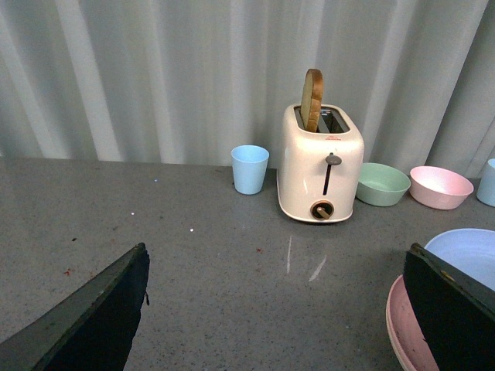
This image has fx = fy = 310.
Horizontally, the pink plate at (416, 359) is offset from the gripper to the right.
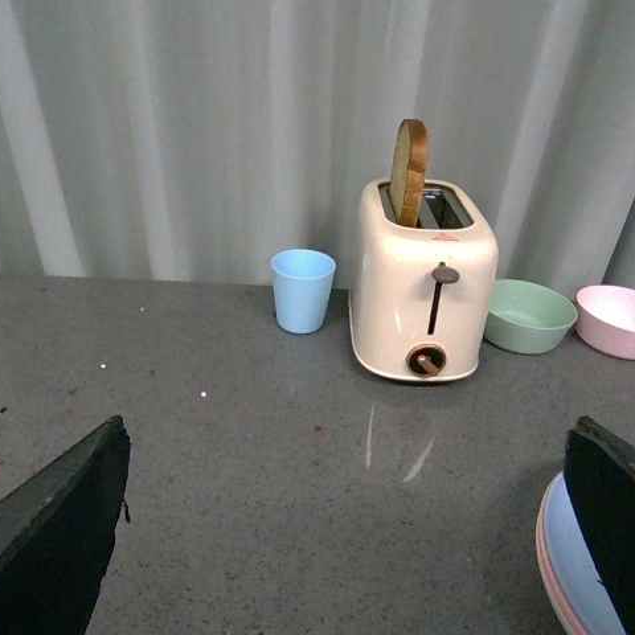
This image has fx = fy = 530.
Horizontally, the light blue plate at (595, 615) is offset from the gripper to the right.
